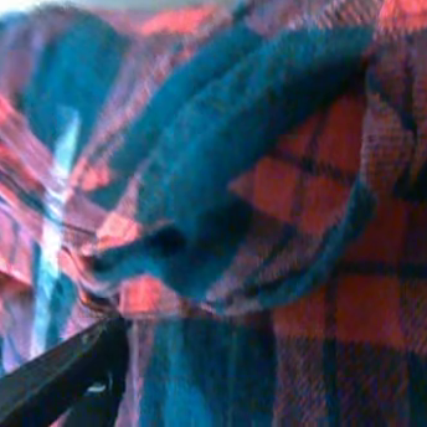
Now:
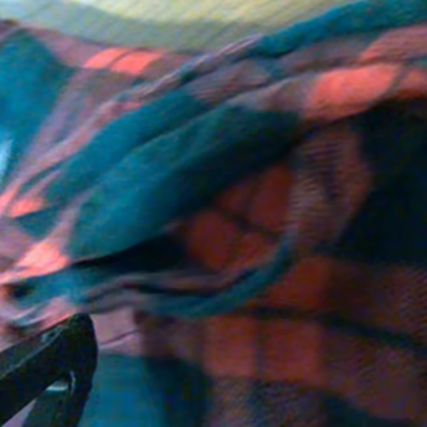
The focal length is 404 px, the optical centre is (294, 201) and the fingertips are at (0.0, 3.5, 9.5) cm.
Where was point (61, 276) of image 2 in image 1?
[136, 245]
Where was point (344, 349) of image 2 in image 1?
out of view
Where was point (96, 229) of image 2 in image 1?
[163, 192]
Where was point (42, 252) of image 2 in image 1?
[115, 222]
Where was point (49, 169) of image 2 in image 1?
[113, 135]
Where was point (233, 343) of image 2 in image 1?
[305, 303]
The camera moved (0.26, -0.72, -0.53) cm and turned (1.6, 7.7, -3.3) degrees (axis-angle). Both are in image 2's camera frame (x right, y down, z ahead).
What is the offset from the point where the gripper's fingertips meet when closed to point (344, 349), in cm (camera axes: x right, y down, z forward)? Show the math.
In image 1: out of view, so can't triangulate
Estimated depth ~ 8.0 cm
Right of the camera = (x - centre x) * depth / focal length = (344 - 294) * 8.0 / 404 = 1.0 cm
Down from the camera = (y - centre y) * depth / focal length = (349 - 201) * 8.0 / 404 = 2.9 cm
Offset = (right, down, depth) - fingertips = (1.0, 2.9, 8.0) - (0.0, 3.5, 9.5) = (1.0, -0.6, -1.5) cm
If I closed now, would that point be between the fingertips? maybe
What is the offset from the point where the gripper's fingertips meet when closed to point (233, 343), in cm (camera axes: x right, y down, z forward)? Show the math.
In image 1: (305, 303)
Lens distortion: small
Corrected for the turn = (305, 303) rotated by (-1.6, -7.7, 3.3) degrees = (244, 315)
Parallax in y = 315 - 343 = -28 px
Pixels from centre = 315 - 201 = 114 px
Depth = (focal length * move down - pixels from centre * move ahead) / parallax = (404 * (-0.72) - 114 * (-0.53)) / (-28) = (-290.88 - (-60.42)) / (-28) = -230.46 / (-28) = 8.2 cm
Right of the camera = (x - centre x) * depth / focal length = (233 - 294) * 8.2 / 404 = -1.2 cm
Down from the camera = (y - centre y) * depth / focal length = (343 - 201) * 8.2 / 404 = 2.9 cm
Offset = (right, down, depth) - fingertips = (-1.2, 2.9, 8.2) - (0.0, 3.5, 9.5) = (-1.2, -0.6, -1.3) cm
If I closed now, would that point be between the fingertips? maybe
